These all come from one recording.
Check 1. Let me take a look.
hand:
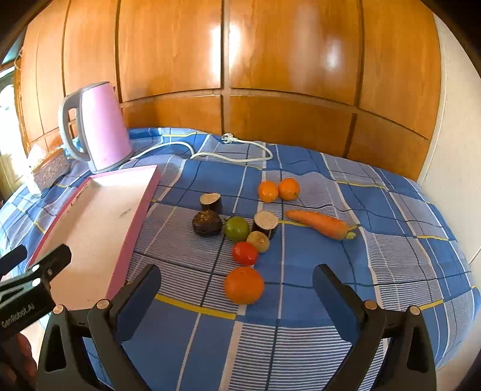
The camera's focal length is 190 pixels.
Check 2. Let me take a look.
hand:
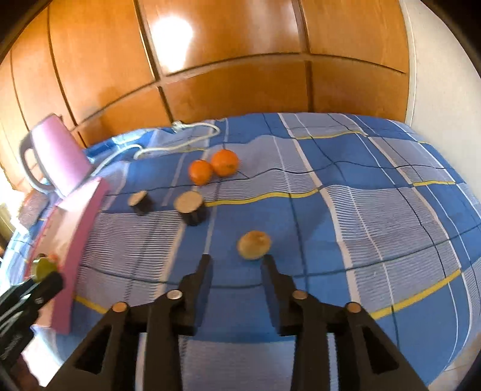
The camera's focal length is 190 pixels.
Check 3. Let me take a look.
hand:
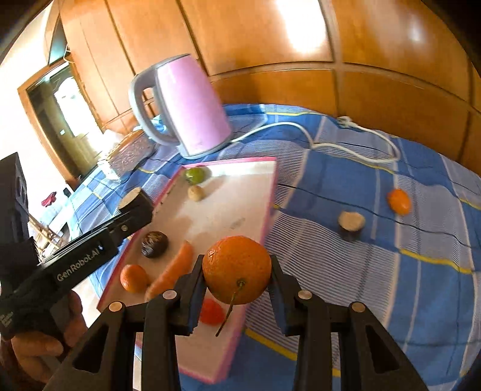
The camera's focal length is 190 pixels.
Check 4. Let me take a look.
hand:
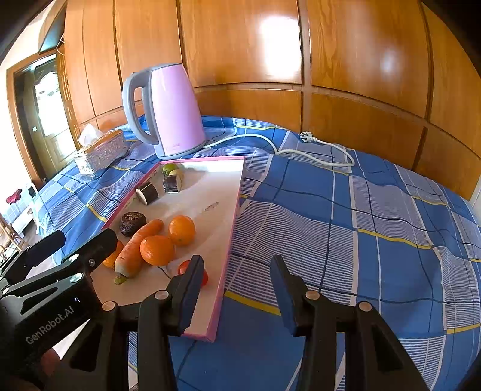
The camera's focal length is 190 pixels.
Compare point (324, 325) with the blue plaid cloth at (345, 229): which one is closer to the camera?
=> point (324, 325)
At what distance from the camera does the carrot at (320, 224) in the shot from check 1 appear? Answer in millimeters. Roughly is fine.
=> 249mm
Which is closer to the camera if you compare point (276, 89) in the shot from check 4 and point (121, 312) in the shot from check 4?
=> point (121, 312) in the shot from check 4
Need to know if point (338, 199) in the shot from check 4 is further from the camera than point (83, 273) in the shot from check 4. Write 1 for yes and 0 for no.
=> 1
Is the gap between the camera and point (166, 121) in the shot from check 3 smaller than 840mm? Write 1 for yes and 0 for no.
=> 1
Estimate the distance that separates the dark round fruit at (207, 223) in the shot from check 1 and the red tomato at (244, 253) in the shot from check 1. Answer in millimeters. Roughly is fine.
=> 66mm
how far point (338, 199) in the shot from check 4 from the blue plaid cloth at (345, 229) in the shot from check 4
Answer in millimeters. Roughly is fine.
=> 68mm
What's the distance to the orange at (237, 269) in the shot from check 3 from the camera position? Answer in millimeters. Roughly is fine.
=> 91mm
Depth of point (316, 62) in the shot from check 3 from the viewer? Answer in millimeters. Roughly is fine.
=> 300mm
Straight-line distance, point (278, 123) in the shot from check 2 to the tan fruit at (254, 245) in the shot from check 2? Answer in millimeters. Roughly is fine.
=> 313mm
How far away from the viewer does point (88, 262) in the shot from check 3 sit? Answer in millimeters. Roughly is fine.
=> 78mm
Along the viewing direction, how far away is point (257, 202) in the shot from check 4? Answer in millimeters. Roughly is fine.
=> 284mm
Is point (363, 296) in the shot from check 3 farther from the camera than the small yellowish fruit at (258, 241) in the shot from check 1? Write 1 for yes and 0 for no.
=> 0
